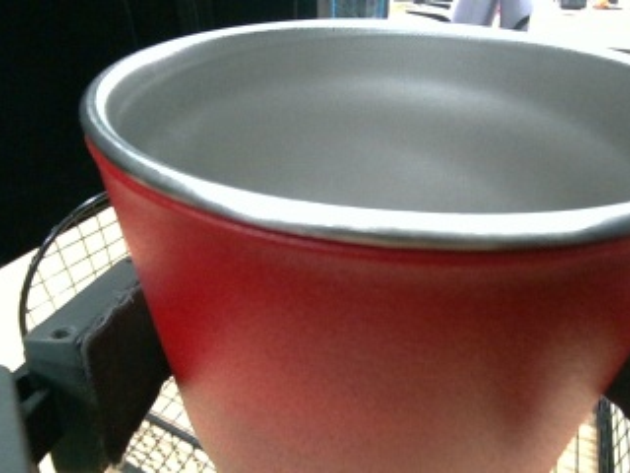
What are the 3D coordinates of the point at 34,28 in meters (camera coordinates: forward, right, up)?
(1.020, -0.650, 0.483)

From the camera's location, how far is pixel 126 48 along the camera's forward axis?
1.24 m

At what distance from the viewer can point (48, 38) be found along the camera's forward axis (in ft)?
3.44

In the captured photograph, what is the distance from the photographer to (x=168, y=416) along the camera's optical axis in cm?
32.0

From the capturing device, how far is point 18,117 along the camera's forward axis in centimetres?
104.1

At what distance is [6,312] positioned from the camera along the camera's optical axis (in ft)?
1.35

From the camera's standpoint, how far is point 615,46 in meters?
1.16

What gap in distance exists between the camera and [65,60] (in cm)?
109.9

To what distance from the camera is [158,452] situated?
29.3 centimetres

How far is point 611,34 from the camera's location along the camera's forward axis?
1.15 m

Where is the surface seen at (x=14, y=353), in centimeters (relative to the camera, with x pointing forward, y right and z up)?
(37.0, -25.2, -9.8)

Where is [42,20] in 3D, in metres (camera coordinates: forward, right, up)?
(1.029, -0.638, 0.507)

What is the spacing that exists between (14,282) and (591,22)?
4.844 feet
